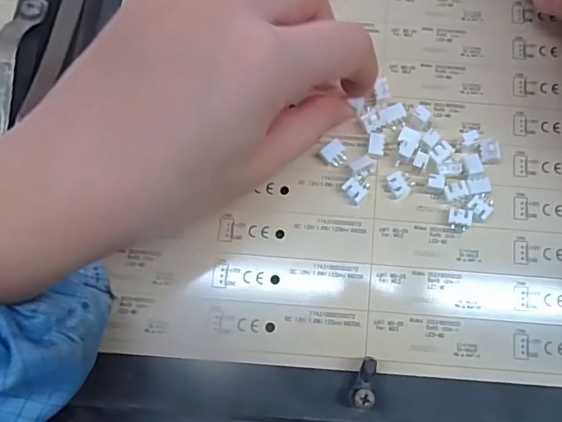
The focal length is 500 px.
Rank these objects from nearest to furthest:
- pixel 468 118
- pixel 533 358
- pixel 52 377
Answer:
pixel 52 377 < pixel 533 358 < pixel 468 118

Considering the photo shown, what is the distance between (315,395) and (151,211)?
0.099m

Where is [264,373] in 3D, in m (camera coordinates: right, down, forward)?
(-0.006, 0.068, 0.209)

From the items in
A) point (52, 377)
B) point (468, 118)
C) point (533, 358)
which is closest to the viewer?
point (52, 377)

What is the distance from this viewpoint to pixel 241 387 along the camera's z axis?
0.686ft

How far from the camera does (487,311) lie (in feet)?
0.672

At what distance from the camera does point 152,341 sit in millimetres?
217

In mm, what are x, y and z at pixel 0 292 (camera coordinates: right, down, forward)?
(-83, 24, 160)

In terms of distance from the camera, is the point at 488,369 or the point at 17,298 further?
the point at 488,369

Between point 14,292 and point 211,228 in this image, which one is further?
point 211,228

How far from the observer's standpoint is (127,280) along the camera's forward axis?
0.223 m

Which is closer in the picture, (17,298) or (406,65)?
(17,298)

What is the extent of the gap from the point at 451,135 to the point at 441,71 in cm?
3.4

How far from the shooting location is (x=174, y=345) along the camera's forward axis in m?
0.216

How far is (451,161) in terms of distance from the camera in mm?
214

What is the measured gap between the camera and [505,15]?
23.7 cm

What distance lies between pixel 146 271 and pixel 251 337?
2.13 inches

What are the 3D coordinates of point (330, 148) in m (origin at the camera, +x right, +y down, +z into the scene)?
(0.023, -0.028, 0.221)

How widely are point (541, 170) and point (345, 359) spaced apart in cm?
12.4

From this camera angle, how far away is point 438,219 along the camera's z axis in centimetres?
21.5

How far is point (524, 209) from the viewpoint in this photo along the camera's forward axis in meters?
0.213

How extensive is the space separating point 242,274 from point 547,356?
0.136 metres

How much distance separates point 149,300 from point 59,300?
4.5cm
